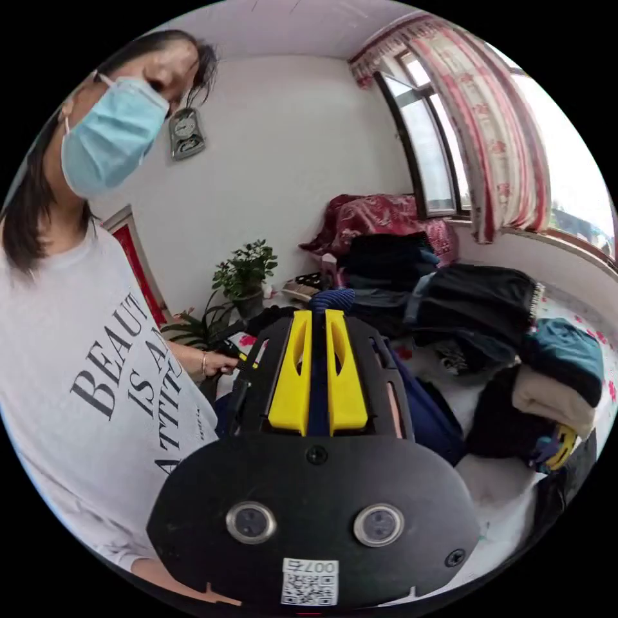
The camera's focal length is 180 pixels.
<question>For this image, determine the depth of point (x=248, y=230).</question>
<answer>131.9 centimetres</answer>
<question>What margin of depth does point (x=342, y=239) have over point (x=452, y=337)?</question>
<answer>82.2 centimetres</answer>
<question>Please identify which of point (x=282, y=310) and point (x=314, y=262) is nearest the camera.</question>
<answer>point (x=282, y=310)</answer>
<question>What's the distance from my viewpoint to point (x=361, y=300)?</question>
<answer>77.3 centimetres</answer>
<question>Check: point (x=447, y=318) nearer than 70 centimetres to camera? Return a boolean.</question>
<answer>true</answer>
